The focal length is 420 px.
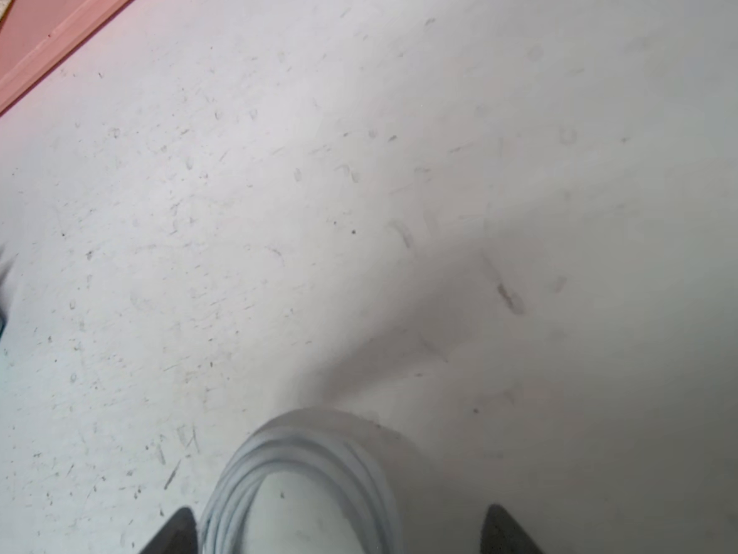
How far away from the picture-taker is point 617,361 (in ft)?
0.310

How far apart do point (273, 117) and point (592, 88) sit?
3.68 inches

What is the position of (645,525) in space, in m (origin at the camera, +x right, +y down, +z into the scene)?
(0.055, 0.047, 0.088)

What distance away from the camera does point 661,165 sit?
9.7 cm

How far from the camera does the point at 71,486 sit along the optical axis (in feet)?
0.518

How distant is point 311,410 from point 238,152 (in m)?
0.086

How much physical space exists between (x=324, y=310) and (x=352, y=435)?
0.111ft

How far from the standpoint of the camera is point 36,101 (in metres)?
0.208

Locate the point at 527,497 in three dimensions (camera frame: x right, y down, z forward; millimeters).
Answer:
(35, 47, 97)

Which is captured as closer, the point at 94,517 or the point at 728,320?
the point at 728,320

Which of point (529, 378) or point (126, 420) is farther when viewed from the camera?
point (126, 420)

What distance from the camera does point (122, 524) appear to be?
14.5cm

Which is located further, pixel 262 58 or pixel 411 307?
pixel 262 58

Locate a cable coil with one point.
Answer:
(313, 438)

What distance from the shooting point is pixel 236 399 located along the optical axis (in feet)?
0.434

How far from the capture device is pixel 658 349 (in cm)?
9.2

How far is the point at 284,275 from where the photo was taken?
131 millimetres

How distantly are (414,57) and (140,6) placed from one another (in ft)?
0.454
